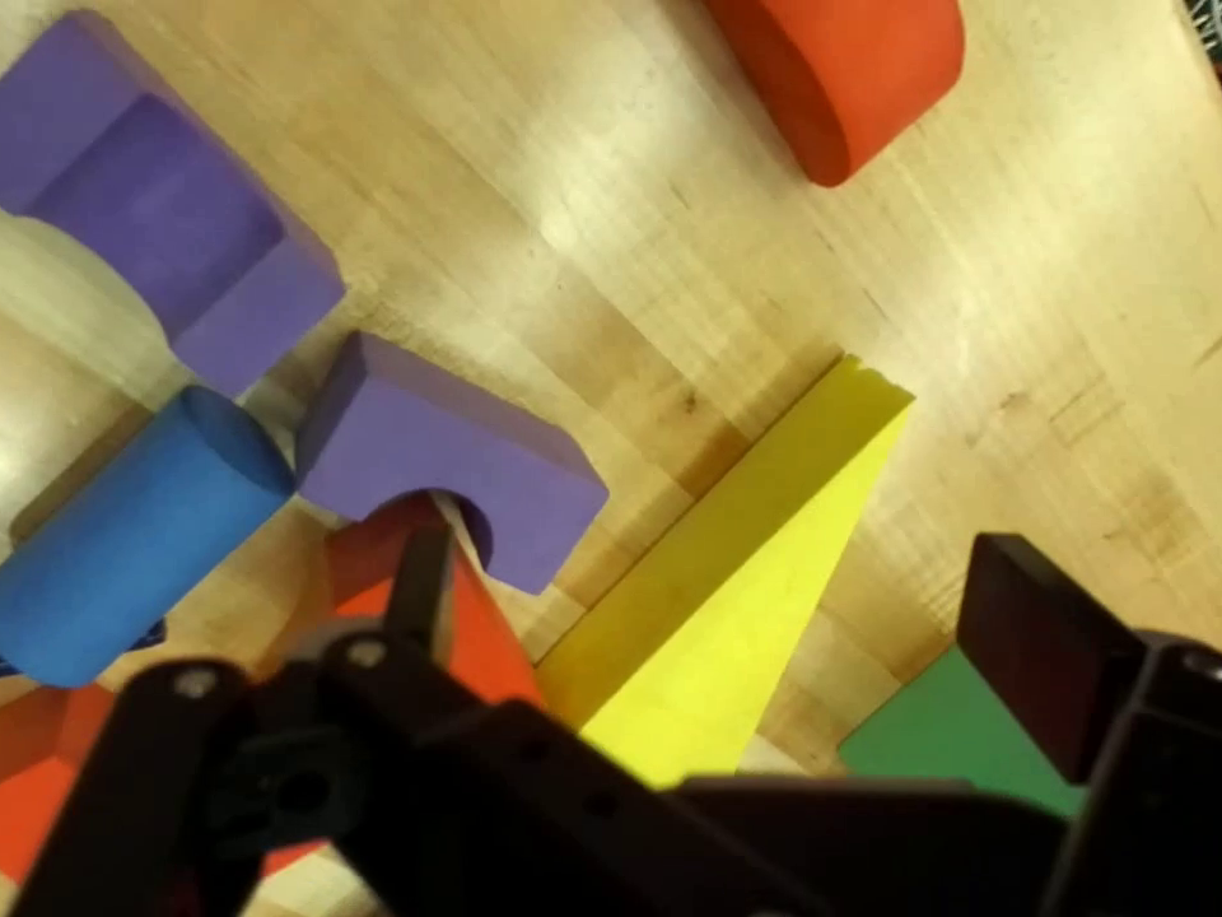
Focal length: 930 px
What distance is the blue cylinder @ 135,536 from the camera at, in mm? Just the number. 224
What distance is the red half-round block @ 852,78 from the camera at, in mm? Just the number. 218
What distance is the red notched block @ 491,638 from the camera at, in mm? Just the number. 261
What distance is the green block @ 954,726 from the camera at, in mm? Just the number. 358
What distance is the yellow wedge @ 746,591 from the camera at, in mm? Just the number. 273
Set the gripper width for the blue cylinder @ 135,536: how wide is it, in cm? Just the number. 3.5
